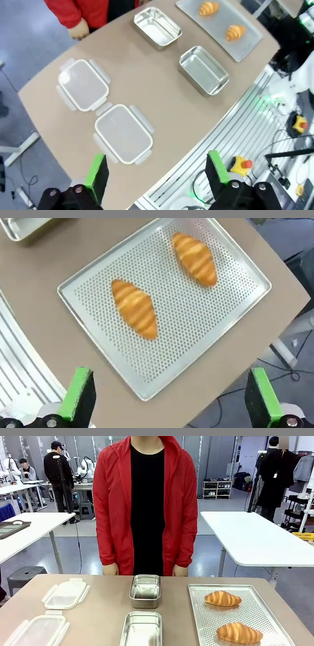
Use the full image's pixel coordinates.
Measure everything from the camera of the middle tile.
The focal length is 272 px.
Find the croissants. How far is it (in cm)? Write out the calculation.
Pixel: (194, 258)
Edges: (184, 234), (209, 285)
Size in the image = sqrt((209 - 184)**2 + (285 - 234)**2) = 57 px
Actual size ~ 12.7 cm
Distance = focal length * actual size / size in the image = 272 * 12.7 / 57 = 60.6 cm
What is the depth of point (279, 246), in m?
1.750
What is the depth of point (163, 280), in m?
0.607
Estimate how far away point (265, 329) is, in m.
0.618
